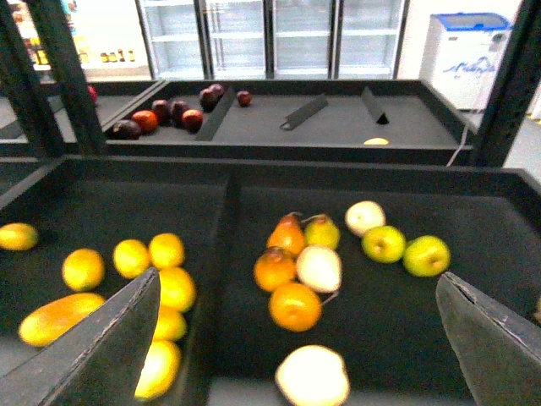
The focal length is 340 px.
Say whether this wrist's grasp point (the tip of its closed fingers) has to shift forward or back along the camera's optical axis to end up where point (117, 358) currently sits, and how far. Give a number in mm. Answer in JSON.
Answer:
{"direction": "back", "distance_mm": 25}

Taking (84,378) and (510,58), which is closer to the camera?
(84,378)

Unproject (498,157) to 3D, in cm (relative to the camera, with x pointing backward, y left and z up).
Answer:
(-86.9, -59.3, 12.9)

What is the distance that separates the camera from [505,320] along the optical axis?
76mm

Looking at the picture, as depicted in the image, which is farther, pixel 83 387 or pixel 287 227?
pixel 287 227

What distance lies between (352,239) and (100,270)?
0.509 metres

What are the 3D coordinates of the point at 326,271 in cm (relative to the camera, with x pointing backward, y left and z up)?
(-59.2, -9.8, -11.2)

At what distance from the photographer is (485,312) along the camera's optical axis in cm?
7.9

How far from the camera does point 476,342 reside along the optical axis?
8.3cm

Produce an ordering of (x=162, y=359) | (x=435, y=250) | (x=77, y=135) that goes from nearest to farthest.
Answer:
(x=162, y=359), (x=435, y=250), (x=77, y=135)

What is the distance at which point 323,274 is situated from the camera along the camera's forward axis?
0.590m

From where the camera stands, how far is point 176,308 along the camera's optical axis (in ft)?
1.748

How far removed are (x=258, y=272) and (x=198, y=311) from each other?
5.82 inches

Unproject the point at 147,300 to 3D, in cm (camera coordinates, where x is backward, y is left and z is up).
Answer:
(-8.8, 3.3, -2.5)

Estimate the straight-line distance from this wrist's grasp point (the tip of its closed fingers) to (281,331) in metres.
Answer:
0.476

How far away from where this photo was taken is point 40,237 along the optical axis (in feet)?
2.509

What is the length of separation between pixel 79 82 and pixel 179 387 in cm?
83.5

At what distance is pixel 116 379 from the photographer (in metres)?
0.076

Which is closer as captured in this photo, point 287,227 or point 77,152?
point 287,227

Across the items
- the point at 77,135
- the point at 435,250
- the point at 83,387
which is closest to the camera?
the point at 83,387

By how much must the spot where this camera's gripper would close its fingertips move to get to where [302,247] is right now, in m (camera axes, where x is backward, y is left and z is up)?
(-0.562, -0.054, -0.057)

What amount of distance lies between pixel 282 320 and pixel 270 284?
0.080 m

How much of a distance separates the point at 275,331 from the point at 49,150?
838 mm

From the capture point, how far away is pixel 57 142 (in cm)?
96.7

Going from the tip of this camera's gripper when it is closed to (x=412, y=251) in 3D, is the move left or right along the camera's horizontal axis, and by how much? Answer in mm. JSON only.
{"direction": "right", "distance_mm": 256}

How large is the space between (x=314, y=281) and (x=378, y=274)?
0.450ft

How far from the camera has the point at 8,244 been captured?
703mm
